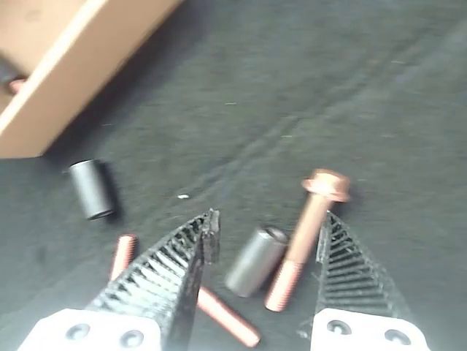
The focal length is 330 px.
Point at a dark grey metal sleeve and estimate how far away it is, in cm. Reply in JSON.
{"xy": [255, 261], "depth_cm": 17.5}
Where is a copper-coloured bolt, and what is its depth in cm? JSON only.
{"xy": [306, 238], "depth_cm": 16.4}
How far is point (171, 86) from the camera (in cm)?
20.7
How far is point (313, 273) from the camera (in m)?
0.174
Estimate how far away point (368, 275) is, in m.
0.092
